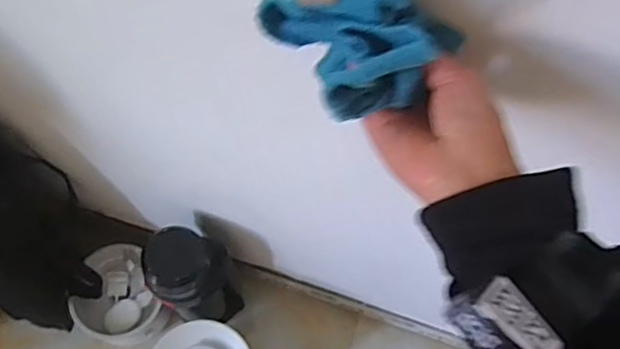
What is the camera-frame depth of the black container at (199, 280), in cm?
108.1
